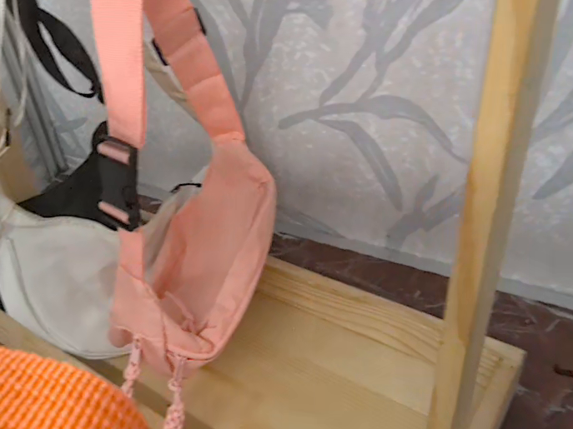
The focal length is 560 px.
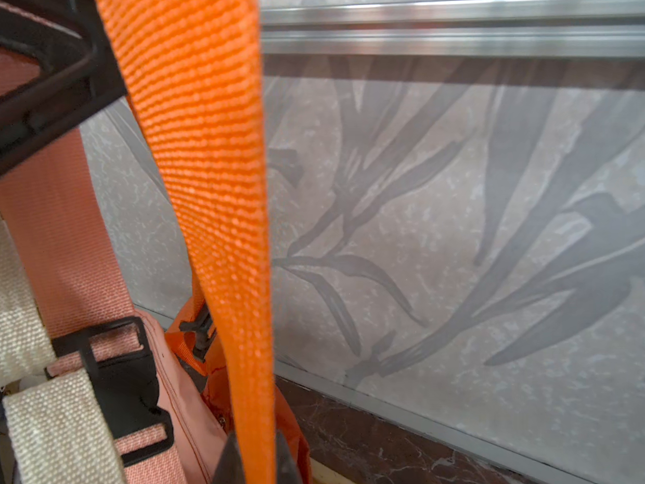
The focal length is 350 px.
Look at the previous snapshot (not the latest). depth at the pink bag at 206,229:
62.8 cm
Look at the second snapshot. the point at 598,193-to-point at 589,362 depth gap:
6.9 cm
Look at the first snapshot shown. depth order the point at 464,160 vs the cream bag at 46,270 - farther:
The point at 464,160
